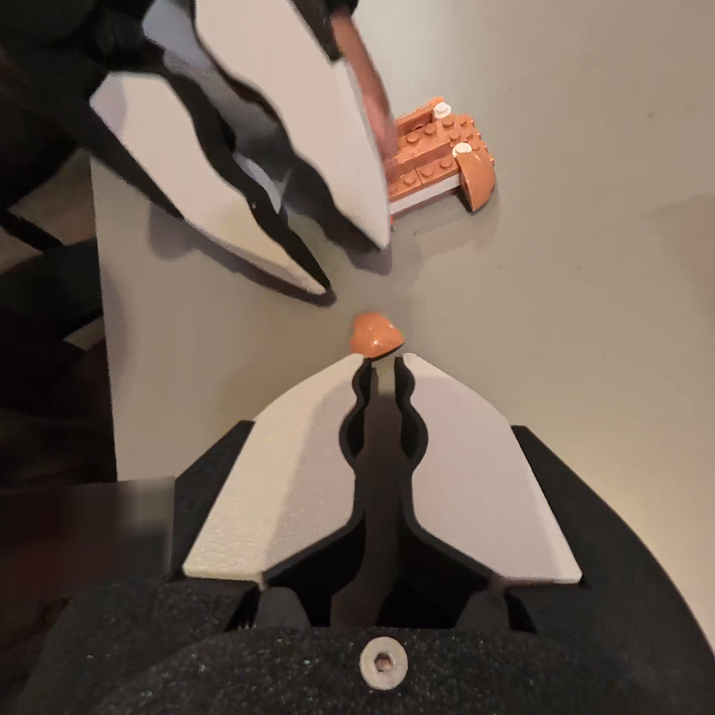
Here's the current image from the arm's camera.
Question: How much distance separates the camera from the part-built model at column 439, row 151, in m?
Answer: 0.169m

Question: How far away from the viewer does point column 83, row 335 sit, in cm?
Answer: 42.8cm

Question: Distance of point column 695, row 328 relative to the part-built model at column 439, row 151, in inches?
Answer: 4.7in

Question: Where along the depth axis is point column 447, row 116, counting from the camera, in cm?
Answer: 17.6cm

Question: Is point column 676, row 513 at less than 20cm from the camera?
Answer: yes

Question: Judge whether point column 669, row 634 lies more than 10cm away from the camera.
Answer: no

